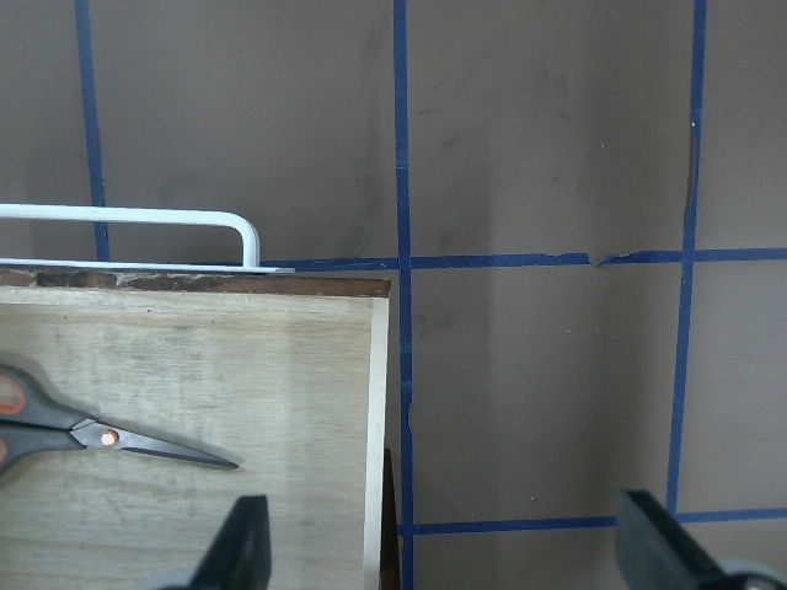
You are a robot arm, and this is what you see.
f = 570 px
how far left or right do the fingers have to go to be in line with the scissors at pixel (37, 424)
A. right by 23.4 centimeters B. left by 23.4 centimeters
B
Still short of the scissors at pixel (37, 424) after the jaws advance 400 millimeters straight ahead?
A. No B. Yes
A
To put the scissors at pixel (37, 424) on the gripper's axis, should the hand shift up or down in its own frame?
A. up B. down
B
